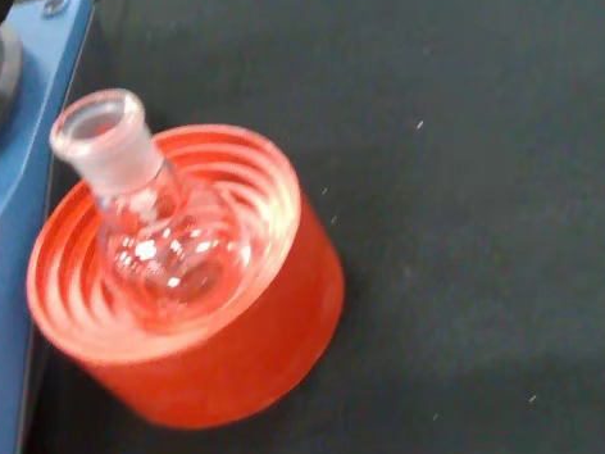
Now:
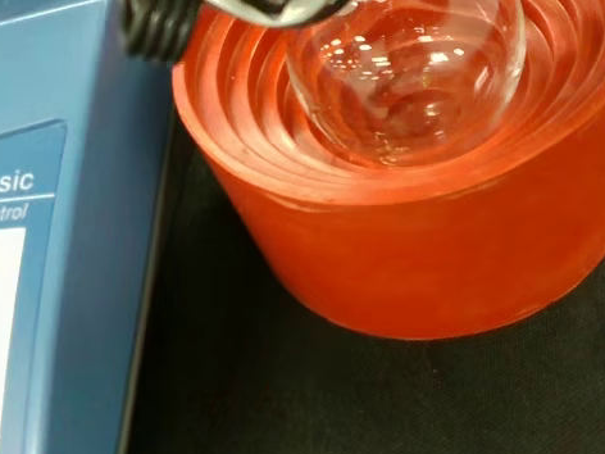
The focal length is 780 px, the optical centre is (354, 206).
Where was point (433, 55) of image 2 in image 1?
[187, 257]
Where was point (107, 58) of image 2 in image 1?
out of view
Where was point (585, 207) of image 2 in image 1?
[282, 341]
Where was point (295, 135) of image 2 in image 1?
[112, 307]
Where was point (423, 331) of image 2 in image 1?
[203, 424]
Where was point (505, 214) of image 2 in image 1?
[223, 356]
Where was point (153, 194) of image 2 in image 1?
[22, 354]
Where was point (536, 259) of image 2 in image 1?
[258, 374]
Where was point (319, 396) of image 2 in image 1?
out of view
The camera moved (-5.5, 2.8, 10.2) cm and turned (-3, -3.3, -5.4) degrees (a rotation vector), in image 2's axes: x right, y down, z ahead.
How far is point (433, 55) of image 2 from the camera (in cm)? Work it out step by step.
Same point in image 1: (187, 257)
Lens distortion: small
Without the rotation = (187, 257) rotated by (3, 3.3, 5.4) degrees = (232, 202)
Shift in x = 232 - 433 = -201 px
Pixels from centre = 232 - 354 = -122 px
Depth = (focal length × move right - pixels from centre × move ahead) / shift = (780 × (-5.5) - (-122) × 10.2) / (-201) = (-4290 - (-1244.4)) / (-201) = -3045.6 / (-201) = 15.2 cm
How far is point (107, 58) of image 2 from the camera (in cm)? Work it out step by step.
Same point in image 1: out of view, so can't triangulate
Depth by eye ≈ 15.1 cm
